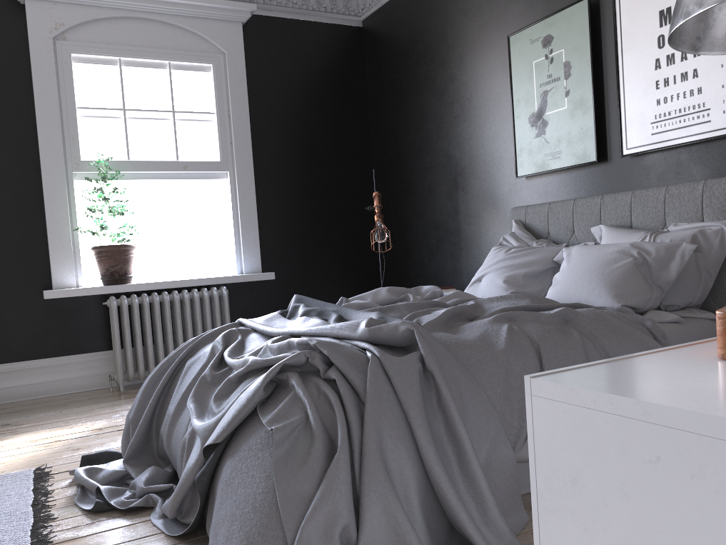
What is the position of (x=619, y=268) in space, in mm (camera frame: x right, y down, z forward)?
(1340, -18, 3299)

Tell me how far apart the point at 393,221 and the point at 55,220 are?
3.18m

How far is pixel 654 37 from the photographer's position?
3.74 m

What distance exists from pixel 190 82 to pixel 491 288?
3601 mm

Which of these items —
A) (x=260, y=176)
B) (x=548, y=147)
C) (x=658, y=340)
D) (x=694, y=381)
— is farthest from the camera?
(x=260, y=176)

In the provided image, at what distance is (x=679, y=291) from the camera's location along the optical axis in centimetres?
333

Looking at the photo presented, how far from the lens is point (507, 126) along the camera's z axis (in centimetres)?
498

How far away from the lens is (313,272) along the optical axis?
21.6 ft

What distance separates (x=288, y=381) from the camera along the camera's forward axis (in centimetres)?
223

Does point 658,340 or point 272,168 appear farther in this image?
point 272,168

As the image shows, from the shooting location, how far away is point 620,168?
13.4ft

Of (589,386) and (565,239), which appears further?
(565,239)

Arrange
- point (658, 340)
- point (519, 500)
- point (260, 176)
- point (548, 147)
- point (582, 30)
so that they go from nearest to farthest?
point (519, 500) < point (658, 340) < point (582, 30) < point (548, 147) < point (260, 176)

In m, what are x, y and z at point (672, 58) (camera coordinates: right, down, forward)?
(1.77, -1.22, 3.65)

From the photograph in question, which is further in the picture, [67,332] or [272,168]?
[272,168]

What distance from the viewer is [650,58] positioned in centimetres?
378

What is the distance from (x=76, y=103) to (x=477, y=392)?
184 inches

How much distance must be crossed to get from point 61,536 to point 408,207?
452 cm

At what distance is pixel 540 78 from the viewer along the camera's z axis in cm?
457

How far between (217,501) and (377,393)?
2.07 feet

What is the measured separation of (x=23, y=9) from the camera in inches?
212

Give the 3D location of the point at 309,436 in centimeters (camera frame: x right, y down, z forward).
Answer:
(-17, 53, 202)

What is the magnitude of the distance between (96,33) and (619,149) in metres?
4.42
